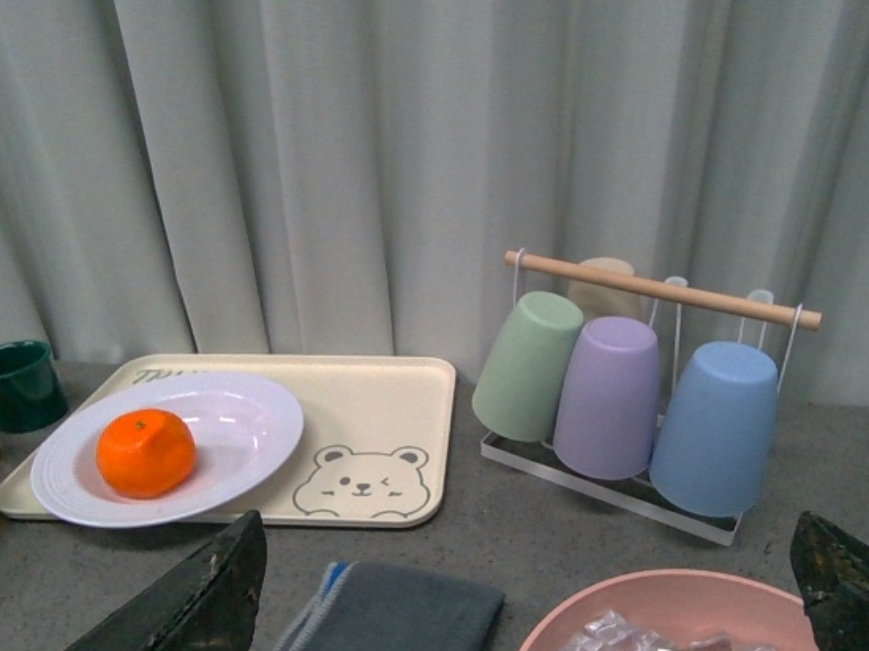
Q: Based on the wrist camera image, which vertical direction must the end effector shift to point directly at the pink bowl at pixel 586,613? The answer is down.
How far should you strafe to line up with the pink bowl at pixel 586,613? (in cm) Roughly 5.5cm to the right.
How far forward must the end effector still travel before its fingertips draw even with the rack at pixel 653,428? (in cm) Roughly 31.3cm.
